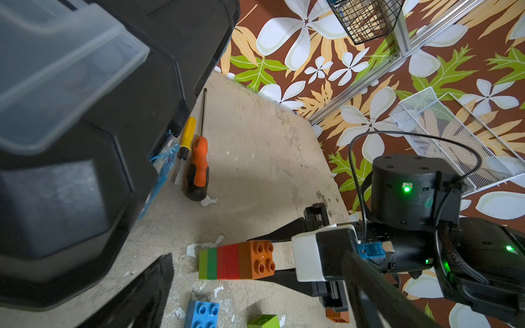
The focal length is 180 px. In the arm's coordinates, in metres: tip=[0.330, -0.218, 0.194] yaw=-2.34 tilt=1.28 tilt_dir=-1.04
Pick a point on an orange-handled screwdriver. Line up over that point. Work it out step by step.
Orange-handled screwdriver: at (197, 167)
Spot straight below the gripper: (149, 298)
Error right in the picture ≈ 0.002 m
Error up in the picture ≈ 0.150 m
Picture right, in the arm's axes = (cos(yaw), sin(yaw)) = (cos(-2.34), sin(-2.34)) = (-0.696, -0.718)
Picture up, in the arm's axes = (-sin(yaw), cos(yaw)) = (0.718, -0.696)
Move = error right × picture right + error up × picture up = 0.002 × (-0.696, -0.718) + 0.150 × (0.718, -0.696) = (0.106, -0.106) m
New position = tip + move = (0.330, -0.218) + (0.106, -0.106) = (0.436, -0.324) m
Distance to move = √(0.106² + (-0.106)²) = 0.150 m
Already lined up (within 0.02 m)? 0.150 ≥ 0.02, so no
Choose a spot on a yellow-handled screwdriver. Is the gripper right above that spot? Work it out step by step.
Yellow-handled screwdriver: at (187, 136)
Spot straight below the gripper: (149, 298)
Error right in the picture ≈ -0.023 m, ignoring height (the point only appears right of the landing spot because of the viewpoint)
Error up in the picture ≈ 0.206 m
Picture right, in the arm's axes = (cos(yaw), sin(yaw)) = (cos(-2.34), sin(-2.34)) = (-0.696, -0.718)
Picture up, in the arm's axes = (-sin(yaw), cos(yaw)) = (0.718, -0.696)
Move = error right × picture right + error up × picture up = -0.023 × (-0.696, -0.718) + 0.206 × (0.718, -0.696) = (0.164, -0.127) m
New position = tip + move = (0.330, -0.218) + (0.164, -0.127) = (0.494, -0.345) m
Distance to move = √(0.164² + (-0.127)²) = 0.207 m
Lined up (within 0.02 m)? 0.207 ≥ 0.02, so no
